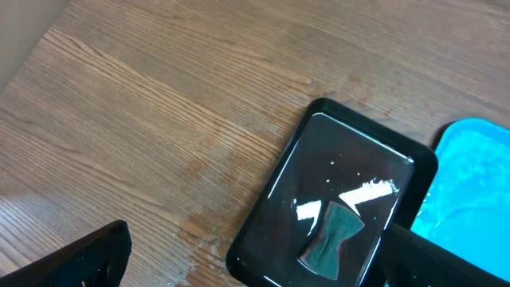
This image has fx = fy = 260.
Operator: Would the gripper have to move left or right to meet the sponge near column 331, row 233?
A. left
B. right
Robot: B. right
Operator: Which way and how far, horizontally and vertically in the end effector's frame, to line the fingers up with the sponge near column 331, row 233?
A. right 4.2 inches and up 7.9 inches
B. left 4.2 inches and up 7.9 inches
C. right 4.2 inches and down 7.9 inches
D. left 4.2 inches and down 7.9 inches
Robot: C. right 4.2 inches and down 7.9 inches
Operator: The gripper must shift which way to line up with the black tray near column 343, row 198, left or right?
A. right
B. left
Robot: A. right
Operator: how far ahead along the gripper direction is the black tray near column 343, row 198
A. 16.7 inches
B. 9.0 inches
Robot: B. 9.0 inches
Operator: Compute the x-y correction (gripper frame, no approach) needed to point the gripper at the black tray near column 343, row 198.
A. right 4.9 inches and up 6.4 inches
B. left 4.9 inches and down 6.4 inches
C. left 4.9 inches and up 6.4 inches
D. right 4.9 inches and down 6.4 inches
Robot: D. right 4.9 inches and down 6.4 inches
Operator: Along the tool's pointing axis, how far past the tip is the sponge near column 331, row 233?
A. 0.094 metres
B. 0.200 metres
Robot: B. 0.200 metres
